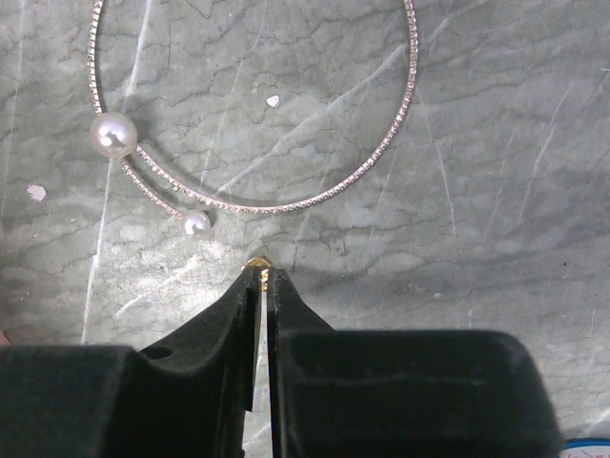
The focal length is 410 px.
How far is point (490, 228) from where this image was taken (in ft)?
0.508

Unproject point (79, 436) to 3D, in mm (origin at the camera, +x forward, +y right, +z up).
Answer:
(29, -16, -15)

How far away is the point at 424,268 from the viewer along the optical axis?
0.525ft

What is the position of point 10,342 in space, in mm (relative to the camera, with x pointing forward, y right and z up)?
(174, -130, -50)

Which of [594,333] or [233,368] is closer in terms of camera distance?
[233,368]

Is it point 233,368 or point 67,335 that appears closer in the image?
point 233,368

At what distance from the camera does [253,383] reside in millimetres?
115

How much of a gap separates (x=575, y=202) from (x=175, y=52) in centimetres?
14.9

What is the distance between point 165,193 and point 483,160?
115 mm

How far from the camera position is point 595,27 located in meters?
0.134

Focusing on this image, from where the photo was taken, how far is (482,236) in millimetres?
156

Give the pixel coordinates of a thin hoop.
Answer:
(367,164)

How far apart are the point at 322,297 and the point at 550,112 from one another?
103 mm

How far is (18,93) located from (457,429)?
17.2 cm

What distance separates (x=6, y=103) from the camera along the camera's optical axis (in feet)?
0.468

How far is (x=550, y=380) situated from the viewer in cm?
17.4

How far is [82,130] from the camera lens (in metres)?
0.145

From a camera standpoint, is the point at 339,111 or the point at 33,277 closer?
the point at 339,111
